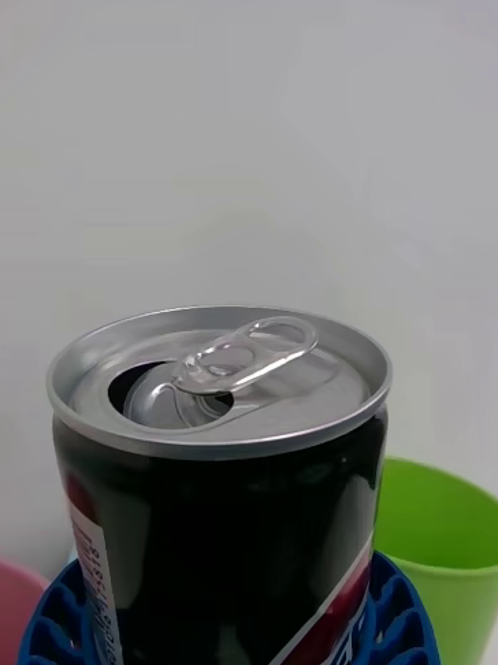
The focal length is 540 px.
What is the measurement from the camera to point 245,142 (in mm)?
348

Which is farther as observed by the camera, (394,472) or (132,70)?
(394,472)

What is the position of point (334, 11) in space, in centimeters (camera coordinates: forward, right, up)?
(36.3, 5.5, 20.5)

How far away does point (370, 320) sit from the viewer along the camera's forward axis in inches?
17.93

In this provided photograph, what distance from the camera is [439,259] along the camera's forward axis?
1.594 feet

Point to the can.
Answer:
(219, 539)

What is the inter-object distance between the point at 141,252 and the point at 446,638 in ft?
1.028

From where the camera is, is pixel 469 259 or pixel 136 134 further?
pixel 469 259

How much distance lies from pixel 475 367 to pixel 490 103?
0.253m

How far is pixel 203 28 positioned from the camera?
31.6cm

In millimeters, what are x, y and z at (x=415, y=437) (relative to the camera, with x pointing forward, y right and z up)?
(540, 168, -106)

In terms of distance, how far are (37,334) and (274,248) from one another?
0.168 m

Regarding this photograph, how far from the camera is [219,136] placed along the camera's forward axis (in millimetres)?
338

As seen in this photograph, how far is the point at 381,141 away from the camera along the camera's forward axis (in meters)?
0.412

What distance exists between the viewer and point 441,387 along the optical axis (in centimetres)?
54.5

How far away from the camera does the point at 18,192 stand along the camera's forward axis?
27.7 centimetres

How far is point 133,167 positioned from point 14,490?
0.203 meters

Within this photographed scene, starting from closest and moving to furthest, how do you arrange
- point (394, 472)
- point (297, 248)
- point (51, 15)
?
point (51, 15) < point (297, 248) < point (394, 472)
